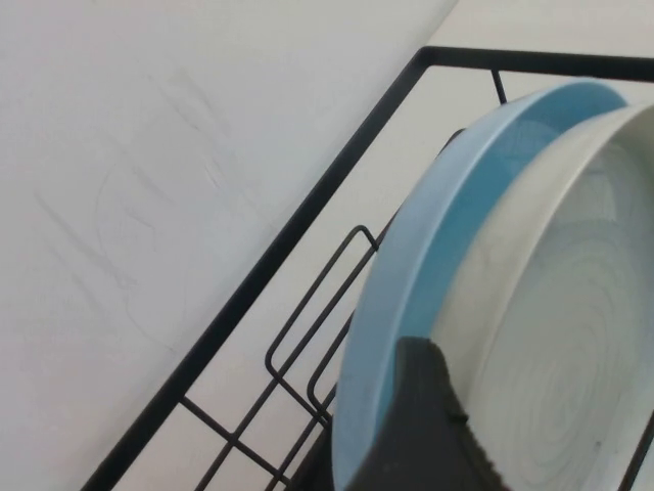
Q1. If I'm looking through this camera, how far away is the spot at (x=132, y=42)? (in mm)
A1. about 369 mm

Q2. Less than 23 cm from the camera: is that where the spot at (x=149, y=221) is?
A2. no

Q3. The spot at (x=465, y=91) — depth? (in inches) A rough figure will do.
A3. about 18 in

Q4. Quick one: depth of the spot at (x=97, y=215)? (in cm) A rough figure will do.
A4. about 38 cm

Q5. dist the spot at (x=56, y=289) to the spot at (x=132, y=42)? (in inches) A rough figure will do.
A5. about 6 in

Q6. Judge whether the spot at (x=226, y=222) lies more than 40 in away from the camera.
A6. no

